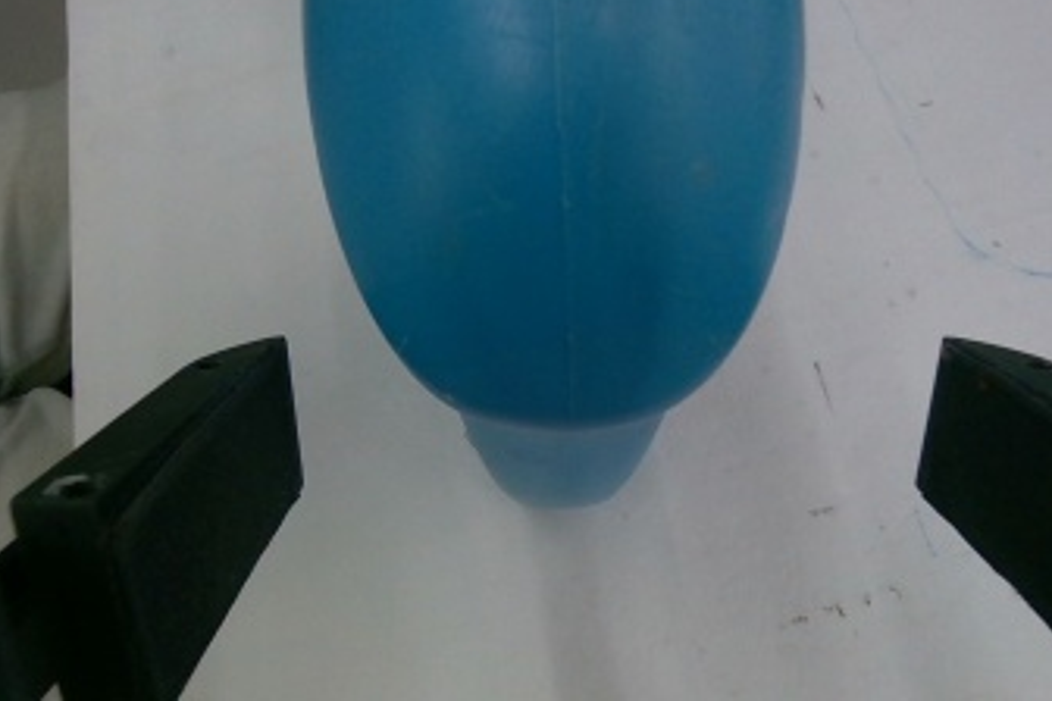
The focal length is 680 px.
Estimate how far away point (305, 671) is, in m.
0.20
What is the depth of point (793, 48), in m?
0.07
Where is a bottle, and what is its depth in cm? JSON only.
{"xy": [555, 89], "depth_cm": 5.8}
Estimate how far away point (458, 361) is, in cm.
7.1
